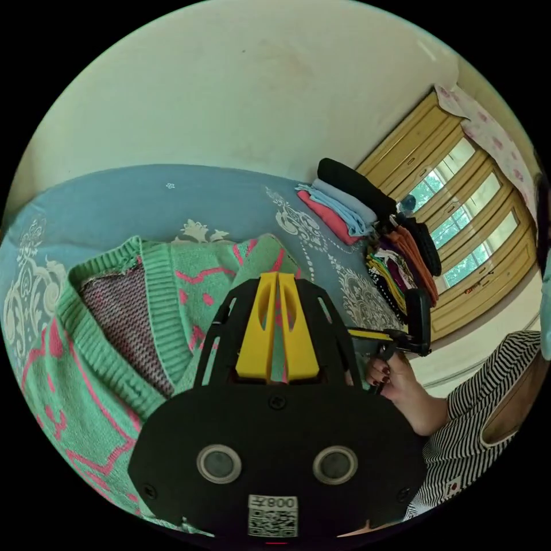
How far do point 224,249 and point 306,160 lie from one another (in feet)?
2.897

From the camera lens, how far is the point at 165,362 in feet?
0.586

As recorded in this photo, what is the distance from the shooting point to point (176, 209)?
1.042 ft

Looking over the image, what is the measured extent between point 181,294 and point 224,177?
0.479 m

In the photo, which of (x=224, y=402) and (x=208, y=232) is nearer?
(x=224, y=402)

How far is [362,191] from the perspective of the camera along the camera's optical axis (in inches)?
24.02

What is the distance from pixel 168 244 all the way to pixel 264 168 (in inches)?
27.56

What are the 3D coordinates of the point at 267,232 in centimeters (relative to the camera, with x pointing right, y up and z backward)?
(-2.8, 13.8, -46.0)

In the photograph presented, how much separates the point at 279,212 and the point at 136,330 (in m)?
0.555

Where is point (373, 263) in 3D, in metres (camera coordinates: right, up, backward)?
(0.485, 0.083, -0.718)

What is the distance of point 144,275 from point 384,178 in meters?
1.728

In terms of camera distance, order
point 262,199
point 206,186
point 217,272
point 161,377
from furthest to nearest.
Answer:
point 262,199, point 206,186, point 217,272, point 161,377

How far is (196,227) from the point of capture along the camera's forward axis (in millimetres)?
328

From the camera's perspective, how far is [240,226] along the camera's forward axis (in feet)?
1.351

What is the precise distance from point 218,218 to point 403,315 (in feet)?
2.982

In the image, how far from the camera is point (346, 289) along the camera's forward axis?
1.742ft

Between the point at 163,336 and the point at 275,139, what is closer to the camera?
the point at 163,336

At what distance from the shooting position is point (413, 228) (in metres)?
0.807

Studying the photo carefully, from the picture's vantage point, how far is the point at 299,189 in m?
0.773

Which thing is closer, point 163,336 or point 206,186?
point 163,336

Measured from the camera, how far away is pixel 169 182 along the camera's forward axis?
1.120 ft

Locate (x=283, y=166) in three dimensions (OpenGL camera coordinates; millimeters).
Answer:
(39, 625, -765)

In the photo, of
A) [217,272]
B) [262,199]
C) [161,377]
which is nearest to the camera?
[161,377]
